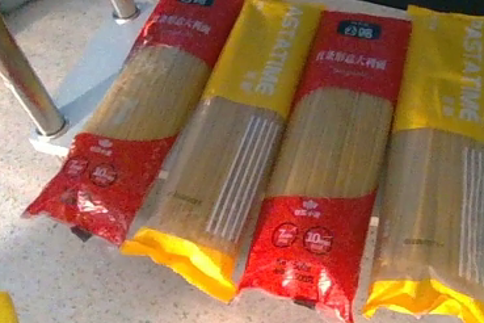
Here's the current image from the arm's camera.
To come at the red pack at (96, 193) from its side facing the gripper, should you approach it from its left or right, in the camera's view?
Answer:
right
If you counted objects on each side of the photo's vertical midline, which side's count, right or left, would include the red pack?
Answer:
left
